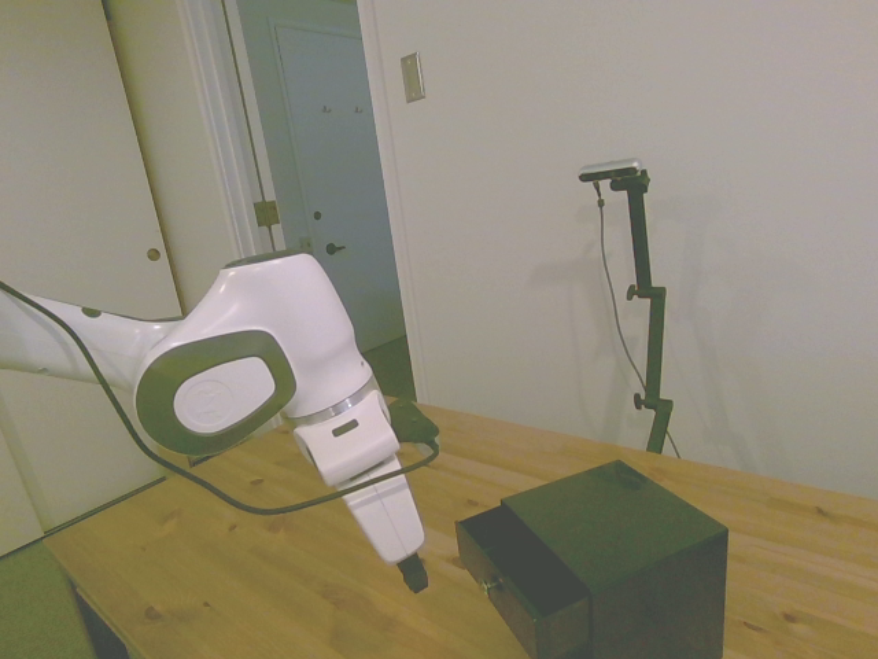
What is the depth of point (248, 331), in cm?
39.7
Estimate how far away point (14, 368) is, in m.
0.418
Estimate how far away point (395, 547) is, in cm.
41.2
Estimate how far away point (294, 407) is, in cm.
43.6
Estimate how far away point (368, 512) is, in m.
0.404
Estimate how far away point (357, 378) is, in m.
0.448
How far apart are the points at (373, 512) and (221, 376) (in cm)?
15.0
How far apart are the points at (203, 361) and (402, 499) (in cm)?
17.7
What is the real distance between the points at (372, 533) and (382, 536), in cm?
0.8
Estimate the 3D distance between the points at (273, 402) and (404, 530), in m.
0.139
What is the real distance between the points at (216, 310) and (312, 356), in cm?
7.8
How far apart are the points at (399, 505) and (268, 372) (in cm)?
14.1
